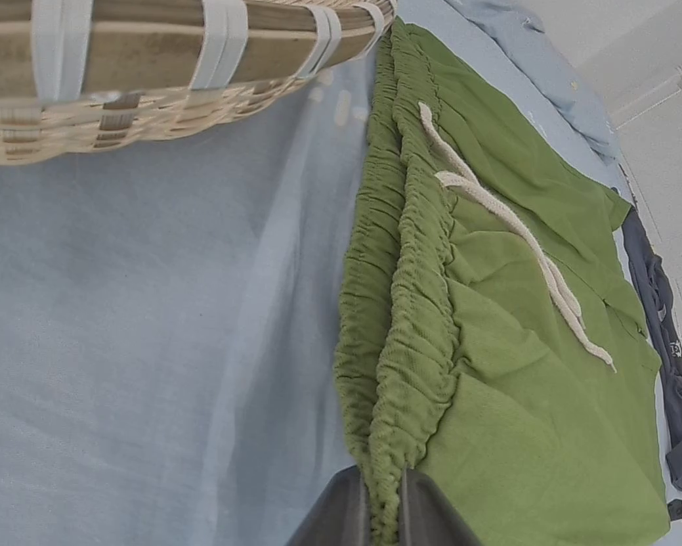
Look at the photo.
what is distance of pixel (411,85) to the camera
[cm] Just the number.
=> 19.0
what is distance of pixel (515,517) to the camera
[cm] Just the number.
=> 10.6
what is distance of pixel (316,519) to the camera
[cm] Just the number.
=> 6.4
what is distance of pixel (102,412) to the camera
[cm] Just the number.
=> 8.1
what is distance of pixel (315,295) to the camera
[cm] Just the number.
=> 13.2
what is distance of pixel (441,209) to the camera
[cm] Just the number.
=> 14.1
